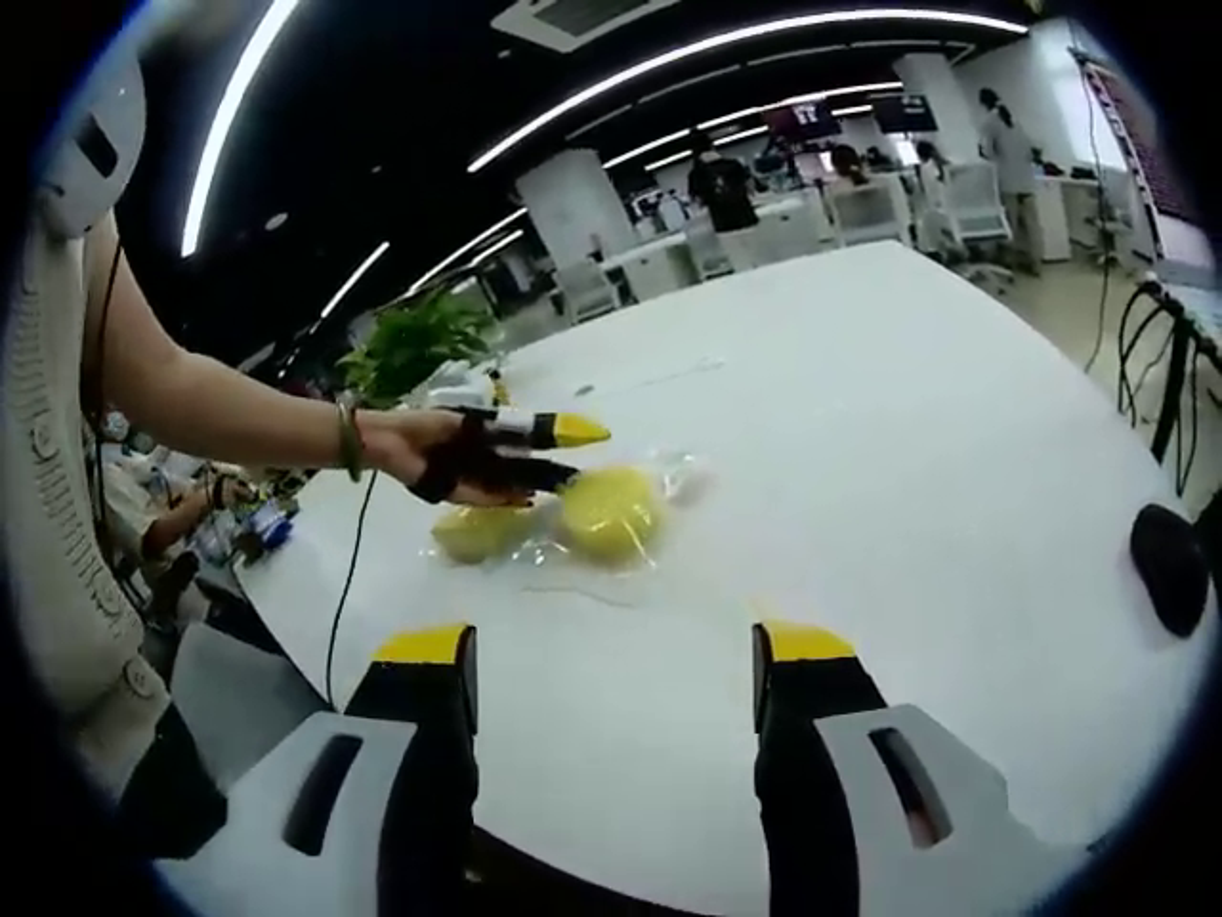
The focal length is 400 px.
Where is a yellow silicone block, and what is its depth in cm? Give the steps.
Location: (608, 507)
Edge pixels: (611, 469), (611, 562)
Apparent size = 562 - 469 = 93 px
True size ≈ 8.0 cm
Depth = focal length * true size / apparent size = 400 * 8.0 / 93 = 34.4 cm
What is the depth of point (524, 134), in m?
3.21
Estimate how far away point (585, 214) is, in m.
4.79
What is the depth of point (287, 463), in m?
0.27
